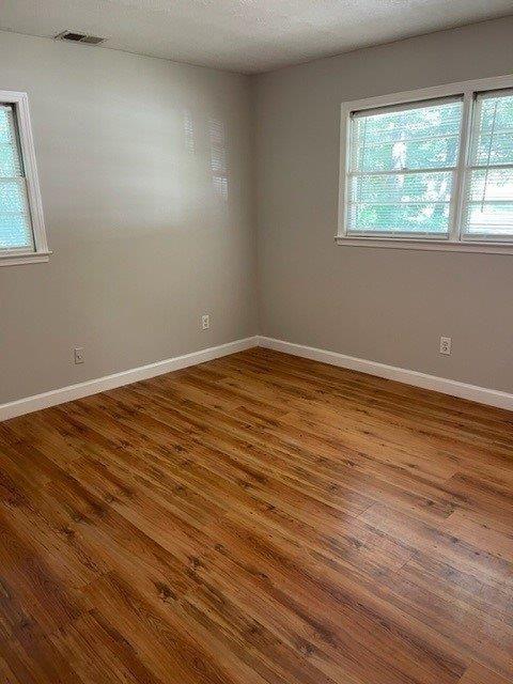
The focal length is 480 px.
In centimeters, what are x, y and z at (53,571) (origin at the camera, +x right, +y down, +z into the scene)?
(-84, 95, 201)

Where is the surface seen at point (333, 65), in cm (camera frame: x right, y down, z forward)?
(62, -223, 390)

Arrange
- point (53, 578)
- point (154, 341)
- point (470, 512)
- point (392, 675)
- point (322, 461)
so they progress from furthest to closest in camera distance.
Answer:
point (154, 341) → point (322, 461) → point (470, 512) → point (53, 578) → point (392, 675)

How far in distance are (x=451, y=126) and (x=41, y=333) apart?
10.8 ft

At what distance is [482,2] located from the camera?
108 inches

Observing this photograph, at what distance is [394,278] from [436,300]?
388 mm

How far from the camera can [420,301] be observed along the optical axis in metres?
3.79

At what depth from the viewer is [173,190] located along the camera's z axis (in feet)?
13.5

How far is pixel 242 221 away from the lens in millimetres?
4750

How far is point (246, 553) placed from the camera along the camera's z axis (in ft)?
6.90

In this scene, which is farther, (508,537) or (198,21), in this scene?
(198,21)

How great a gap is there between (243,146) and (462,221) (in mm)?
2201

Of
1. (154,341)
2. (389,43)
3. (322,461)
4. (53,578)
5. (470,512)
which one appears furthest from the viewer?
(154,341)

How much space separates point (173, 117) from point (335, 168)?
141cm

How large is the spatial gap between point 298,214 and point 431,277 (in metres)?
1.40

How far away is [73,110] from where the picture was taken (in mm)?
3438

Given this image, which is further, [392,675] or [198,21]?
[198,21]

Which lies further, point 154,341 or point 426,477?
point 154,341

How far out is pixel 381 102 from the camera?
3654 millimetres

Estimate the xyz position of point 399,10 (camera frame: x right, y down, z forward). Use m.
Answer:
(0.84, -1.95, 2.85)

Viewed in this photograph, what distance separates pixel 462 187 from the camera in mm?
3393

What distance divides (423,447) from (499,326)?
3.63ft

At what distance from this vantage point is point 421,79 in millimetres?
3428
